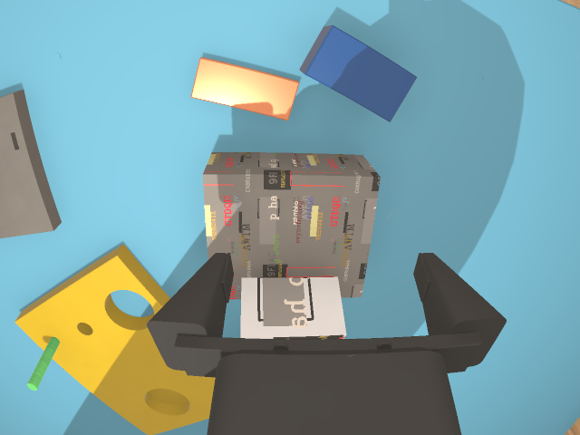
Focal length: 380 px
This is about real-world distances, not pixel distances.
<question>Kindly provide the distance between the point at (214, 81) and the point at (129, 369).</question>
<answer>About 10.6 inches</answer>
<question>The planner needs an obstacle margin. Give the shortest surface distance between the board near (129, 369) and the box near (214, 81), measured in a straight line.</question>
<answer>About 5.1 inches</answer>
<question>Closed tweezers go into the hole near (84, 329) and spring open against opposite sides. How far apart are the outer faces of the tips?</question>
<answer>About 0.6 inches</answer>
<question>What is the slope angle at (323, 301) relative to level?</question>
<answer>About 69°</answer>
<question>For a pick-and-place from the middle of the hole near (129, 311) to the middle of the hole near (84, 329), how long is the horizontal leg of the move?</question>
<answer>About 2.2 inches</answer>
